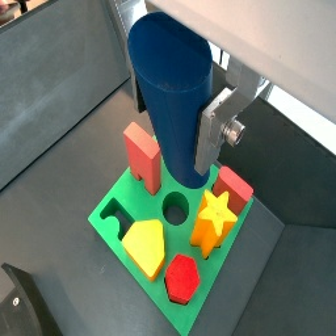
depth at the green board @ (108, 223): 15.0 in
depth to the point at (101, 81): 22.0 in
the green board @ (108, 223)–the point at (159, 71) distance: 12.2 in
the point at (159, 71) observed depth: 4.4 in
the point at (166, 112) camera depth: 4.8 in
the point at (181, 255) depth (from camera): 12.3 in
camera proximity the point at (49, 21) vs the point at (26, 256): the point at (26, 256)
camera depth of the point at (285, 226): 17.1 in
